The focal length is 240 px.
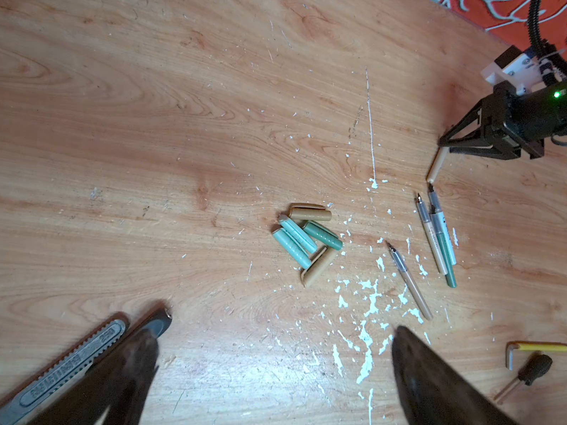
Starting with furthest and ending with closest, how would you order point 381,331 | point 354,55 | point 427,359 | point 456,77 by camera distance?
point 456,77
point 354,55
point 381,331
point 427,359

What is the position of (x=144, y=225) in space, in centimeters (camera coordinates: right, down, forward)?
(-14.6, 1.2, 24.2)

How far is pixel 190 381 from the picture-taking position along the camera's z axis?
9.67 inches

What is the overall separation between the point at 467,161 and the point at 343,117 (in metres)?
0.265

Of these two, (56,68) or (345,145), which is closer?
(56,68)

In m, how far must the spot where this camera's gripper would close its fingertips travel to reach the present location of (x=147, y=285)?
0.196

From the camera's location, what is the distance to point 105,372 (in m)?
0.069

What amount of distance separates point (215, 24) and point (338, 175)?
0.244 metres

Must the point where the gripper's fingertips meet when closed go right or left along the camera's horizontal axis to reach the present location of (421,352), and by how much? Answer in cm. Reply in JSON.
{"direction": "right", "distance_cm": 5.2}

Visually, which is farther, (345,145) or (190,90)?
(345,145)

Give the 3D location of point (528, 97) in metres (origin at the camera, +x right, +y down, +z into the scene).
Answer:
(0.314, -0.138, 0.321)

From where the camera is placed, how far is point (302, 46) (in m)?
0.338

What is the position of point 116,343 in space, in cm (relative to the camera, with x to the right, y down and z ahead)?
(-15.8, 11.5, 21.9)

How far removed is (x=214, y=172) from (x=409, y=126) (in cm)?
32.6

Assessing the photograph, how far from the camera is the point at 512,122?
12.76 inches

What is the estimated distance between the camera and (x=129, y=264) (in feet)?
0.766

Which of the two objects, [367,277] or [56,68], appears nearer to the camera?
[56,68]

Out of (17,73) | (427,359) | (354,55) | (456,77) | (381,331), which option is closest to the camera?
(427,359)

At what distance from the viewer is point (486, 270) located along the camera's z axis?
17.15 inches

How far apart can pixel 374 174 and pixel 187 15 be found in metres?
0.318

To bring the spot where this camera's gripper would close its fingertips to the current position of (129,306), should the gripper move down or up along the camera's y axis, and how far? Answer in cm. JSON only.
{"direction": "down", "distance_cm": 3.9}

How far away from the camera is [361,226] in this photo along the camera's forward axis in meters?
0.346

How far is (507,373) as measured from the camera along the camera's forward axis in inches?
16.78

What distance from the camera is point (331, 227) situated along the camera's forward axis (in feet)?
1.075

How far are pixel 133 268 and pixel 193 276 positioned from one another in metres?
0.059

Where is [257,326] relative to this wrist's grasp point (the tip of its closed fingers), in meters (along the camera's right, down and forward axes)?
(-0.024, 0.074, 0.182)

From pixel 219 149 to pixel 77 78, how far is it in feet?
0.517
